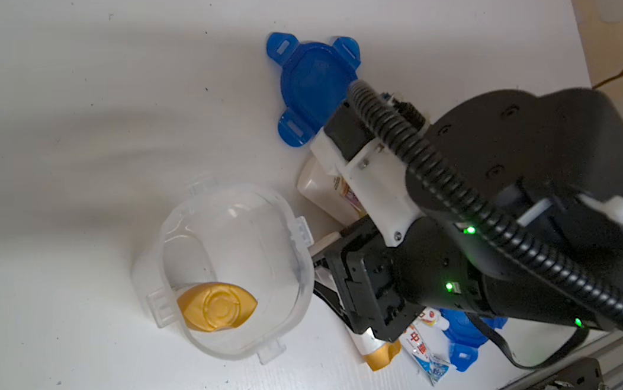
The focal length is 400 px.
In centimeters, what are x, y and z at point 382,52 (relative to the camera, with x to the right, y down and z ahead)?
(6.9, -13.8, 46.0)

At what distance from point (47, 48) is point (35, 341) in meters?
0.20

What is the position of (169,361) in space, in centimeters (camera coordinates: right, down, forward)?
(-10.8, 11.8, 27.7)

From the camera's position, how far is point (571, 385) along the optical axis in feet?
1.58

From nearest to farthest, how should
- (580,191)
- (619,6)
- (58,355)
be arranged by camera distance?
(580,191), (58,355), (619,6)

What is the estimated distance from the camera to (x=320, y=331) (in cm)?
35.2

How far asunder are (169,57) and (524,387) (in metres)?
0.49

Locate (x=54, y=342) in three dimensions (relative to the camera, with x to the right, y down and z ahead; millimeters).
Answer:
(-177, 95, 238)

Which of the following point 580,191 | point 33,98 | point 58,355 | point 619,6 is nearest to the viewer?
point 580,191

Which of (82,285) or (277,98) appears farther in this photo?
(277,98)

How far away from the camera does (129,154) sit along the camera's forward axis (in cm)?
29.4

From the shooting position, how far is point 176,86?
32.7 cm

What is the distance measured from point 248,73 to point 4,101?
0.646 ft

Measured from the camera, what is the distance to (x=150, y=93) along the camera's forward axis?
314mm

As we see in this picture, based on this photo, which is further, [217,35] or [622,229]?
[217,35]

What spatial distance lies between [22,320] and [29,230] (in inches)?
2.28

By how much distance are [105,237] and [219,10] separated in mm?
215

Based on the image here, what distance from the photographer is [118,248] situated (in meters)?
0.28

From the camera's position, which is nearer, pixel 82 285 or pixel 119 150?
pixel 82 285

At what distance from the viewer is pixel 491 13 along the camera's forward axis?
574 millimetres

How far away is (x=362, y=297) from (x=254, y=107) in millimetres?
187

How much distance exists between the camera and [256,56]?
1.231ft

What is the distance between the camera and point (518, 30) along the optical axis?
1.957 ft
